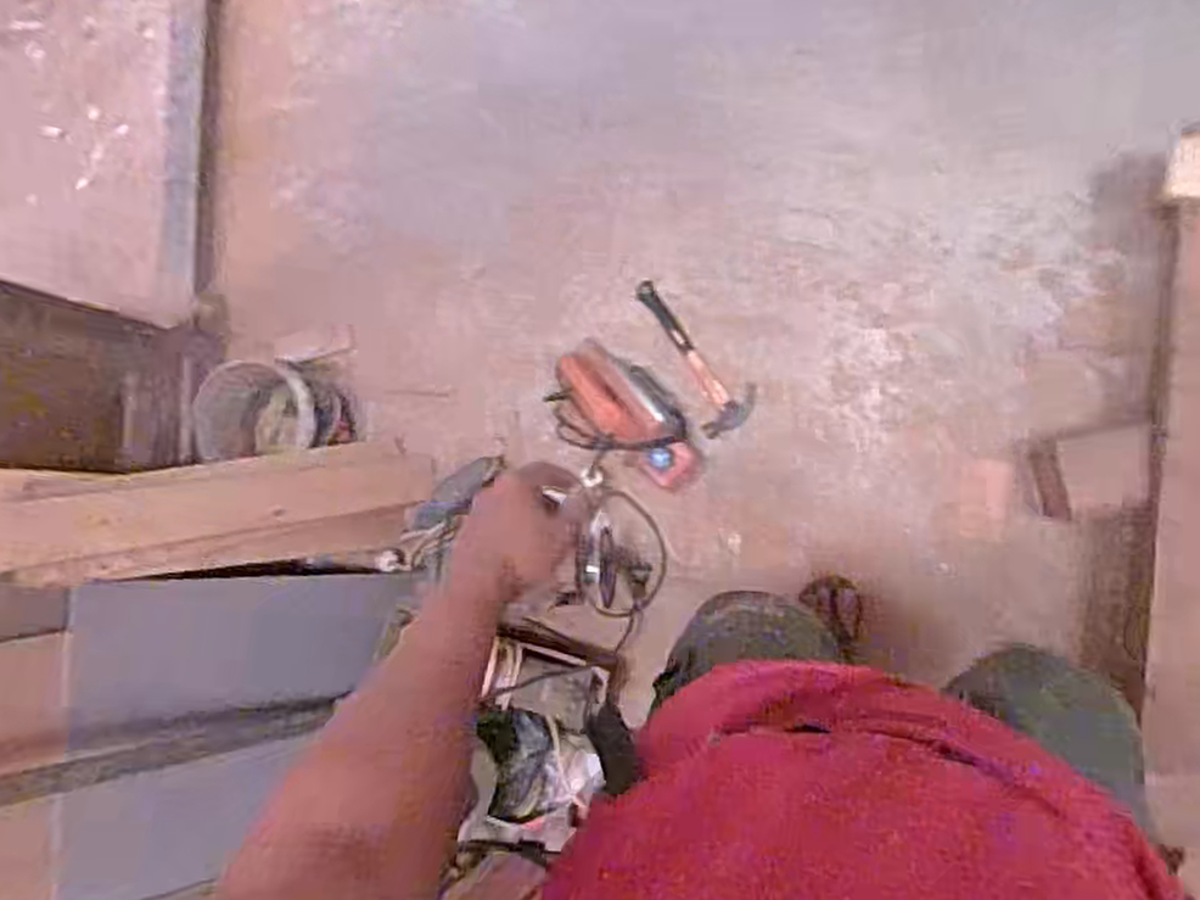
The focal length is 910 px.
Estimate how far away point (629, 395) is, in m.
1.34
